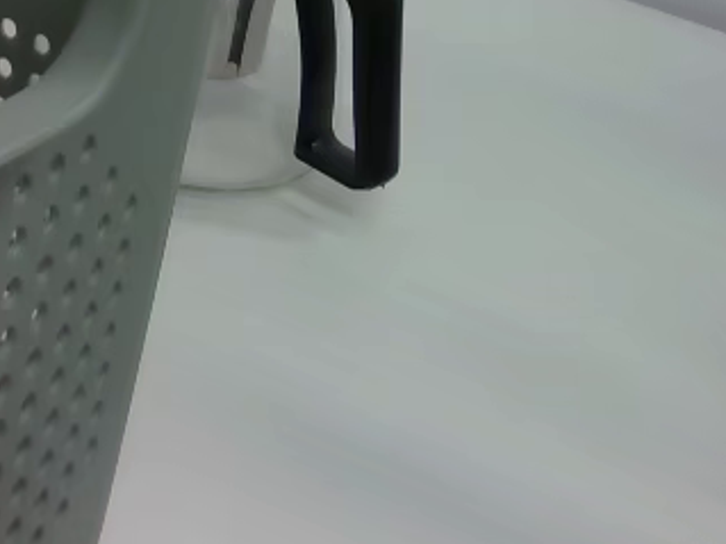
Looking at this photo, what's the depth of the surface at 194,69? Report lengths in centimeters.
27.6
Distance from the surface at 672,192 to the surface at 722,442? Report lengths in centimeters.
18.6
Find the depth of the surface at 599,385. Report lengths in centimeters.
47.2
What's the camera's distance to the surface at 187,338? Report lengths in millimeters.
443
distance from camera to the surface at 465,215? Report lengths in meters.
0.559
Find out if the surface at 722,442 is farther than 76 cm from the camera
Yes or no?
No
